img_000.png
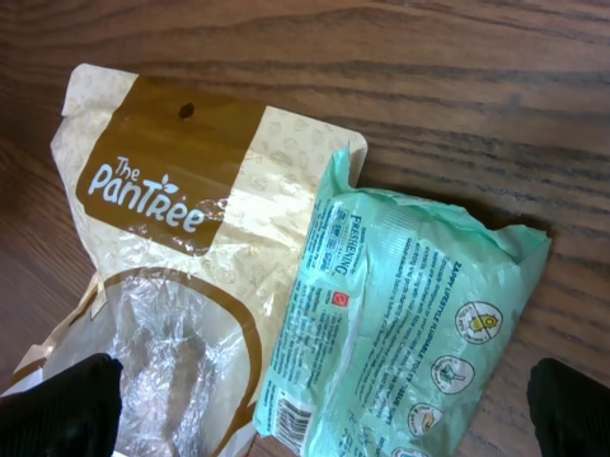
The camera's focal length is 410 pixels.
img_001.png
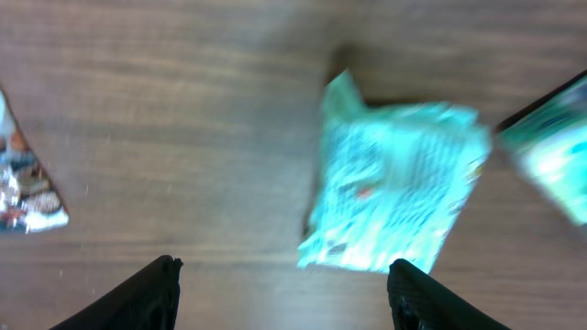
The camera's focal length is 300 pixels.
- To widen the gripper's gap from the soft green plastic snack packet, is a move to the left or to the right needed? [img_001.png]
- Left.
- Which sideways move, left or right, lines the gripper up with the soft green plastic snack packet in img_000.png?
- Right.
